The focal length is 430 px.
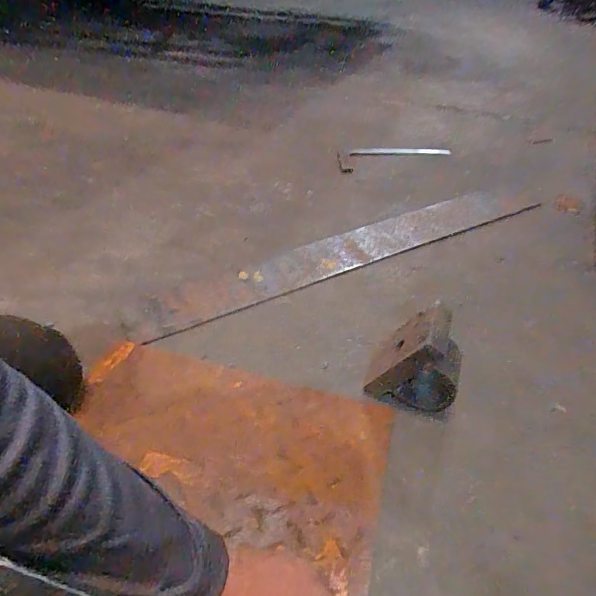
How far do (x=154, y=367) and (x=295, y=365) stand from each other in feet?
0.64

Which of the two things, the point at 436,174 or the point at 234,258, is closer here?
the point at 234,258

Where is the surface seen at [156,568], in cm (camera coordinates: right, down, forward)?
(-8.8, 16.8, 26.5)

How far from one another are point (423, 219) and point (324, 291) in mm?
296

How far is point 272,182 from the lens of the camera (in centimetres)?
105.7

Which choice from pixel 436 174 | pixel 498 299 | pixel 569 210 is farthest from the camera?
pixel 436 174

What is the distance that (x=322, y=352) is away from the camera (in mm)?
614

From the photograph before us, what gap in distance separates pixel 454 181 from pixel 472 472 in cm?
77.9

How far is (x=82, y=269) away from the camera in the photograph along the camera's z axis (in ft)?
2.58

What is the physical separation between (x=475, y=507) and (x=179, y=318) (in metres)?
0.47

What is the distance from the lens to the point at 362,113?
1455 mm

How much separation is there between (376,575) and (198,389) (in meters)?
0.29

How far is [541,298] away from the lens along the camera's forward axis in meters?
0.69

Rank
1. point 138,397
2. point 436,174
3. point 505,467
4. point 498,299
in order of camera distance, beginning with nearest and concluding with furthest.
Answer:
1. point 505,467
2. point 138,397
3. point 498,299
4. point 436,174

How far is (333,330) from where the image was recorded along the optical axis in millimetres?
646

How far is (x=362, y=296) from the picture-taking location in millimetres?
701

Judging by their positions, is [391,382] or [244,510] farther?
[391,382]

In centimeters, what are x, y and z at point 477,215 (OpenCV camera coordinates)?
(37.3, -17.3, 88.7)

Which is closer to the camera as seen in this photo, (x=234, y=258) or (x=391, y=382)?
(x=391, y=382)

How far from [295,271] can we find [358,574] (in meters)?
0.47

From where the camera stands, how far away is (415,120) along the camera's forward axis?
1465 mm

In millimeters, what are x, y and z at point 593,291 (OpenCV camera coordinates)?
(485, -10, 700)

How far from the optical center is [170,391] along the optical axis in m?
0.56
